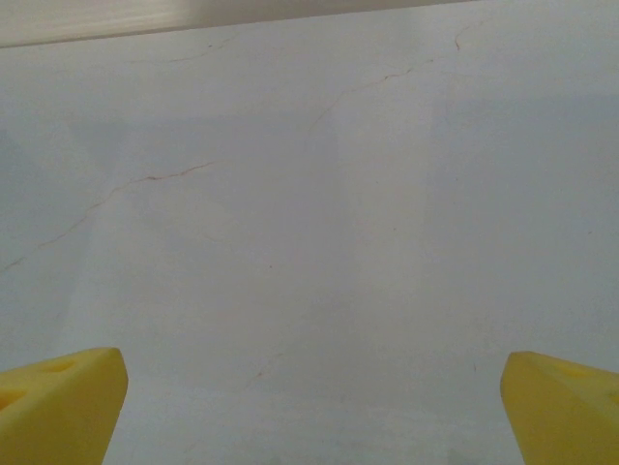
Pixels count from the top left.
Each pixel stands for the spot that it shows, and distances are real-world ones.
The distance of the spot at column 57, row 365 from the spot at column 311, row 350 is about 105 mm.
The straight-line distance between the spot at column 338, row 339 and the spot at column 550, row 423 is 99 mm.
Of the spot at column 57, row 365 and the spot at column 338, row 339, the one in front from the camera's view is the spot at column 57, row 365.
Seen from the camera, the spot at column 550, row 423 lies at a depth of 76 mm.
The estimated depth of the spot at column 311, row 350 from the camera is 167 mm.
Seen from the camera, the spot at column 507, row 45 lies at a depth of 287 mm.
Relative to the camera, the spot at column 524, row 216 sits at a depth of 190 mm.
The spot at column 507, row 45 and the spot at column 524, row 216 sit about 172 mm from each other.
